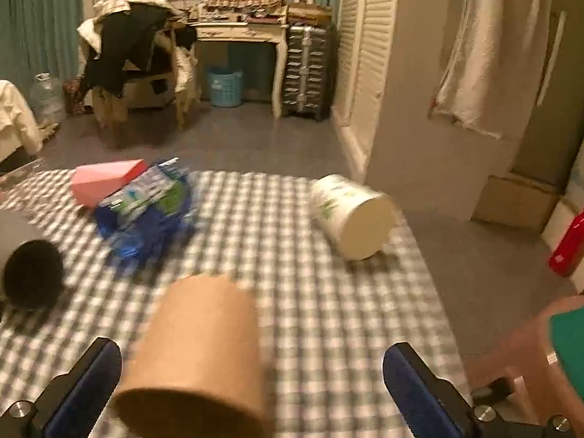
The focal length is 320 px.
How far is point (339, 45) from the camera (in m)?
1.99
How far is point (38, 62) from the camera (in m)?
2.37
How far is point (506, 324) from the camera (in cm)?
87.5
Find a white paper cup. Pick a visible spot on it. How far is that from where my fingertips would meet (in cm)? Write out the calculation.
Where the fingertips would meet: at (256, 339), depth: about 12.9 cm
White paper cup: at (356, 216), depth: about 28.7 cm
Ahead = object depth - fingertip depth = 28.7 - 12.9 = 15.8 cm
Right of the fingertips: about 9.5 cm
Down from the fingertips: about -6.8 cm
Straight-line distance = sqrt(ahead^2 + right^2 + down^2) = sqrt(15.8^2 + 9.5^2 + (-6.8)^2) = 19.7 cm
